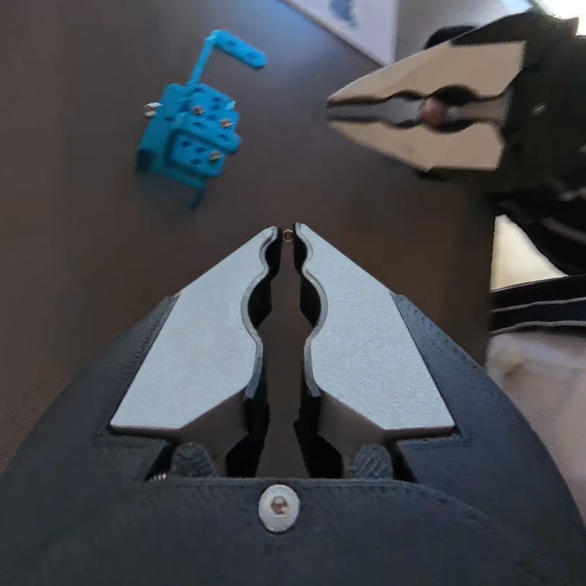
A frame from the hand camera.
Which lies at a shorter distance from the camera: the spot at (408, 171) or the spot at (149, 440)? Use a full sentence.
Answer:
The spot at (408, 171) and the spot at (149, 440) differ in depth, and the closer of them is the spot at (149, 440).
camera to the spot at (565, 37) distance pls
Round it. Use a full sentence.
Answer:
The spot at (565, 37) sits 0.17 m from the camera.
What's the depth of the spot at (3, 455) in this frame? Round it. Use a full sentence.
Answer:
In camera coordinates, the spot at (3, 455) has a depth of 0.13 m.
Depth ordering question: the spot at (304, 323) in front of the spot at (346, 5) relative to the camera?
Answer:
yes
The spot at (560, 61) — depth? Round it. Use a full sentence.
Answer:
The distance between the lens and the spot at (560, 61) is 0.17 m.
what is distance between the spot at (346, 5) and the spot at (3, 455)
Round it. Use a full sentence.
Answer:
The spot at (346, 5) and the spot at (3, 455) sit about 0.37 m from each other.
